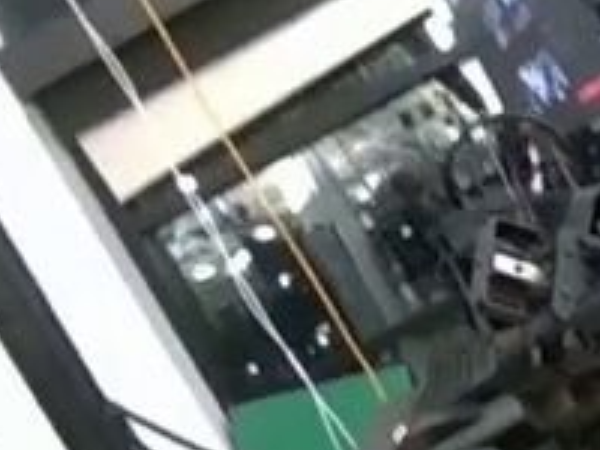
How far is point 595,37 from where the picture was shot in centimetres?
116.4

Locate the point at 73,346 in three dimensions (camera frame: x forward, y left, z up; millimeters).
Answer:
(833, 170, -98)

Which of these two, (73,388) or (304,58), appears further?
(304,58)

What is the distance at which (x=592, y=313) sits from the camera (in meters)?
0.521

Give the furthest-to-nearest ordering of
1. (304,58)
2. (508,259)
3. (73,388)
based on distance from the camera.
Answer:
1. (304,58)
2. (73,388)
3. (508,259)

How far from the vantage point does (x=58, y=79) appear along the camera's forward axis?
400.8cm

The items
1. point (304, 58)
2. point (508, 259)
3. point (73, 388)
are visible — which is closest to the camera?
point (508, 259)

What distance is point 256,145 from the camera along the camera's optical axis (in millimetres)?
3877

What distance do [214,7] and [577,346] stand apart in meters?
3.467

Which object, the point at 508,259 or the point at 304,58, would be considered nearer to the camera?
the point at 508,259

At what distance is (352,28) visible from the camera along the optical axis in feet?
12.348

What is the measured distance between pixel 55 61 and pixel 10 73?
179 mm

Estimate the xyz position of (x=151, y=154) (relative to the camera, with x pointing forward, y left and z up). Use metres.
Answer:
(3.948, 0.516, 0.254)

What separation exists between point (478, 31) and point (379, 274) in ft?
7.571

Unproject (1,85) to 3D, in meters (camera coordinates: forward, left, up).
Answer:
(4.049, 1.041, 0.497)

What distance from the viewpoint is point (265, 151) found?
3870 millimetres

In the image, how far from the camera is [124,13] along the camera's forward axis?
154.29 inches

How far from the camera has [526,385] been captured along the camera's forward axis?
606 millimetres

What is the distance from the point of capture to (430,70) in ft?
12.197

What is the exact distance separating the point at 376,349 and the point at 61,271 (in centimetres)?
115.2

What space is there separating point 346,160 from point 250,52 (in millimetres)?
523

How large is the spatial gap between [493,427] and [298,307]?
2686 millimetres
